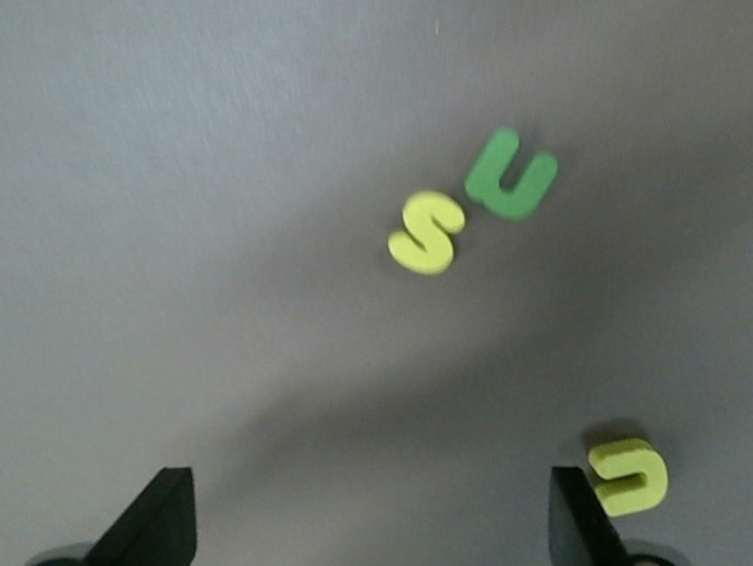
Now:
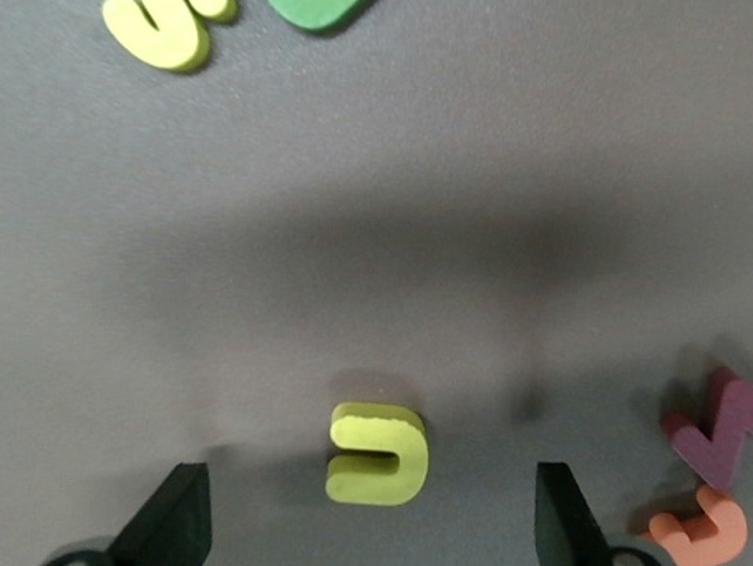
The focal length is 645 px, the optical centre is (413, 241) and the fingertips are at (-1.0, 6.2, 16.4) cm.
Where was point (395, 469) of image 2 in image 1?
[645, 482]
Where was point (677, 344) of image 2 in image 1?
out of view
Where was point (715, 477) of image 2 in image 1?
out of view
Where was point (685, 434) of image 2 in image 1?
out of view
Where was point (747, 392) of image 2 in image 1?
out of view
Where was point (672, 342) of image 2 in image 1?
out of view
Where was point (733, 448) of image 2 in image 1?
out of view
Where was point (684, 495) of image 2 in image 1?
out of view
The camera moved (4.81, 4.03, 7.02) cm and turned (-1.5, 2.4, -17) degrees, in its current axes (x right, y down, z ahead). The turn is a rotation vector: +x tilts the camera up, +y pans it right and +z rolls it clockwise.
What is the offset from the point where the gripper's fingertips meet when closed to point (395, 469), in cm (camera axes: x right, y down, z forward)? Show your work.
Same point in image 1: (645, 482)
Lens distortion: small
With the camera's turn undone = (645, 482) rotated by (1.5, -2.4, 17) degrees = (537, 512)
Disparity in x = 537 - 395 = 142 px
Pixels from centre = 537 - 413 = 124 px
Depth = (focal length * move right - pixels from centre * move ahead) / disparity = (645 * 4.81 - 124 * 7.02) / 142 = (3102.45 - 870.48) / 142 = 2231.97 / 142 = 15.7 cm
Right of the camera = (x - centre x) * depth / focal length = (395 - 413) * 15.7 / 645 = -0.4 cm
Down from the camera = (y - centre y) * depth / focal length = (469 - 241) * 15.7 / 645 = 5.5 cm
From the fingertips = (right, down, depth) - fingertips = (-0.4, 5.5, 15.7) - (-1.0, 6.2, 16.4) = (0.6, -0.7, -0.7) cm
Is that point where the fingertips would close? yes
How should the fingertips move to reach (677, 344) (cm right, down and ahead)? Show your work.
Same point in image 1: out of view, so can't triangulate
Depth by eye: about 15.7 cm
Right of the camera = (x - centre x) * depth / focal length = (677 - 413) * 15.7 / 645 = 6.4 cm
Down from the camera = (y - centre y) * depth / focal length = (344 - 241) * 15.7 / 645 = 2.5 cm
From the fingertips = (right, down, depth) - fingertips = (6.4, 2.5, 15.7) - (-1.0, 6.2, 16.4) = (7.4, -3.7, -0.7) cm
Is that point where the fingertips would close? no
